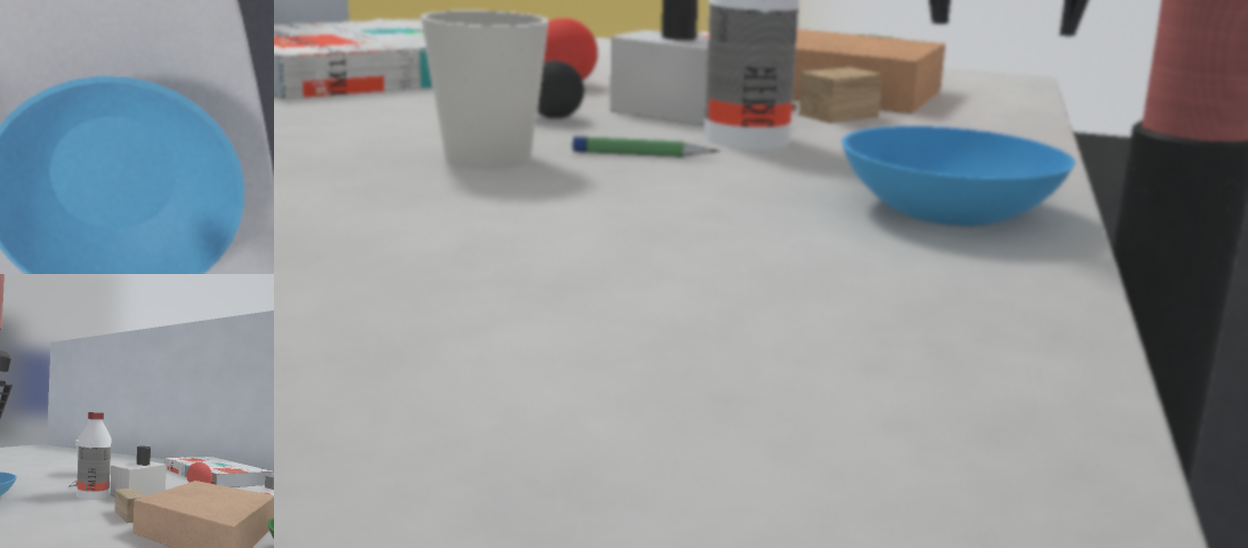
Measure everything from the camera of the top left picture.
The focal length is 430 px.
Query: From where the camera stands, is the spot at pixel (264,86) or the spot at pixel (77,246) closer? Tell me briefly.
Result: The spot at pixel (77,246) is in front.
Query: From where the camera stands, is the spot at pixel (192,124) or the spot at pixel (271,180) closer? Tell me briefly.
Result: The spot at pixel (192,124) is in front.
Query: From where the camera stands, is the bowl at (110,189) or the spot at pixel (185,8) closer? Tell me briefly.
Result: The spot at pixel (185,8) is in front.
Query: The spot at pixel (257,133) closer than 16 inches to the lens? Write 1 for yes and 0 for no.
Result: 1
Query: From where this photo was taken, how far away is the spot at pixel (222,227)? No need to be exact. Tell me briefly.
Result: I'd say 9 inches.
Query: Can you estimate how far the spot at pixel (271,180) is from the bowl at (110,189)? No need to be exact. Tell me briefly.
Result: About 4 inches.
